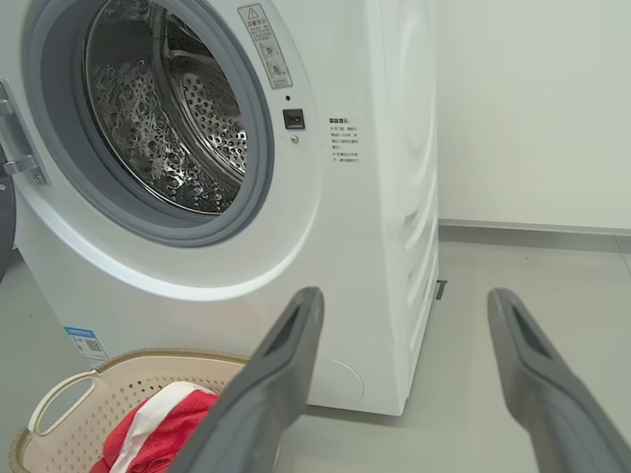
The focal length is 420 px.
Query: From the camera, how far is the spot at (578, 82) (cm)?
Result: About 86.3cm.
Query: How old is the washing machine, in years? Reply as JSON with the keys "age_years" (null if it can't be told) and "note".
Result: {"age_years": null, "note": "The photo can't show how old the washing machine is."}
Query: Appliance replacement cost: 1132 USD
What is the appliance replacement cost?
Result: 1132 USD
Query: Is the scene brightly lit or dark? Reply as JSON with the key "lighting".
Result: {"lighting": "brightly lit"}
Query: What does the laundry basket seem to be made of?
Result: Beige plastic
